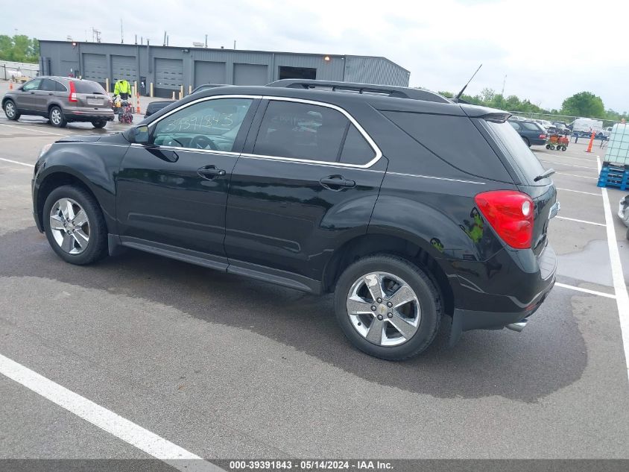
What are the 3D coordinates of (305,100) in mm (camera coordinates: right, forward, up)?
(-71, 3965, 1039)

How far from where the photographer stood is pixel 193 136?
14.4 feet

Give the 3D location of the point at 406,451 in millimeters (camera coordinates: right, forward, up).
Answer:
(491, 2757, -1148)

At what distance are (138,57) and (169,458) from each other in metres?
47.1

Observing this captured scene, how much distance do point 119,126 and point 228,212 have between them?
18.5 meters

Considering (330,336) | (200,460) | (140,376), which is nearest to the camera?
(200,460)

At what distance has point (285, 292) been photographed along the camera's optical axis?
16.0 feet

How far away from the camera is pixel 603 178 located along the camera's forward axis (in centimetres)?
1418

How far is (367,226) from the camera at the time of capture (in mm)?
3547

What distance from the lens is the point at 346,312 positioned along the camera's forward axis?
3.77m

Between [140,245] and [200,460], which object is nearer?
[200,460]

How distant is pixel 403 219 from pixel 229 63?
40206mm

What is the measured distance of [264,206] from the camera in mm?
3938

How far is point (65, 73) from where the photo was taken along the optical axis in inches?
1884

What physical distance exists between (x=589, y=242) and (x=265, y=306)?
5723 mm

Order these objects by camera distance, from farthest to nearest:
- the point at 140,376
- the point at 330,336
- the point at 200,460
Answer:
1. the point at 330,336
2. the point at 140,376
3. the point at 200,460

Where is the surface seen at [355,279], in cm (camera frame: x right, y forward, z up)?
(30, 369, -31)

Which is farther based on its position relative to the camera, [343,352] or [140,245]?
[140,245]

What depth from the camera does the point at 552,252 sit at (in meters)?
4.09

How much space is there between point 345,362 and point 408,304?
61cm

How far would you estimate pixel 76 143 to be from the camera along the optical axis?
4912 mm

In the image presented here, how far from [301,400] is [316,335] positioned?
93cm

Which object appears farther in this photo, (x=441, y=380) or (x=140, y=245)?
(x=140, y=245)
